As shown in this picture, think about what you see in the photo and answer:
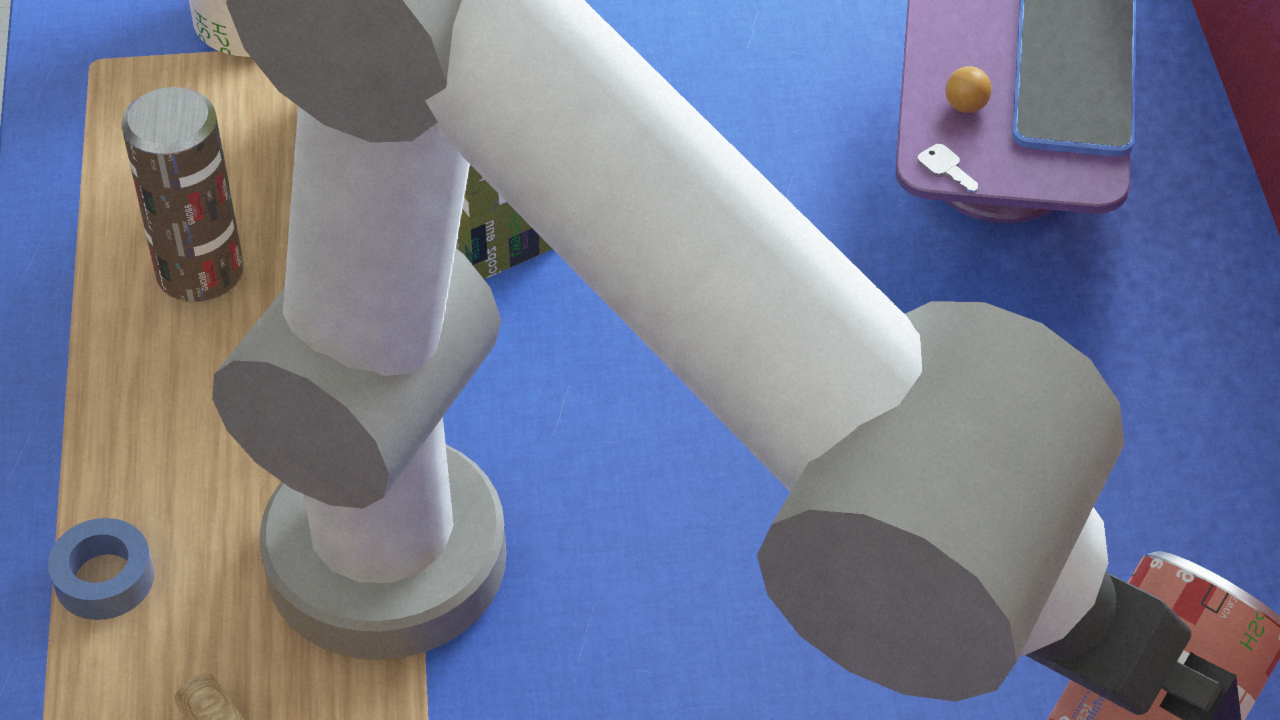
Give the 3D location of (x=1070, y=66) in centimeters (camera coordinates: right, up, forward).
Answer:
(25.7, 17.5, 146.0)

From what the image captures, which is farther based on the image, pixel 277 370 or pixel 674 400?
pixel 674 400

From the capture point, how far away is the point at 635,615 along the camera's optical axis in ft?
4.33

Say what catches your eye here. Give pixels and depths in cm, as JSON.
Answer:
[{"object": "can", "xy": [183, 193], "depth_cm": 138.9}]

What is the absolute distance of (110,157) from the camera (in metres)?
1.54

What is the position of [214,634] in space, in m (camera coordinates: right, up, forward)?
(-0.228, -0.147, 1.313)

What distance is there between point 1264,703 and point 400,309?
1.678 feet

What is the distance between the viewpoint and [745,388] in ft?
2.93

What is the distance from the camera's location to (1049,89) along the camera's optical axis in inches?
56.96

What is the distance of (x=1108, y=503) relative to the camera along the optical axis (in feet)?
4.49

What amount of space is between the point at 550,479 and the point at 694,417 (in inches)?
3.67

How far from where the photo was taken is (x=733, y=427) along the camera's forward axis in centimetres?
91.4

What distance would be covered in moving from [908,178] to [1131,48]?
173 millimetres

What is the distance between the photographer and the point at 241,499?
4.498ft

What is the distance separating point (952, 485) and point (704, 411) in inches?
22.48

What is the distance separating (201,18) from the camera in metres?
1.58

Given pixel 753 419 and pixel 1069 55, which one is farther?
pixel 1069 55

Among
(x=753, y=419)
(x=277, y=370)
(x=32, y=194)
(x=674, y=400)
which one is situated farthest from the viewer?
(x=32, y=194)
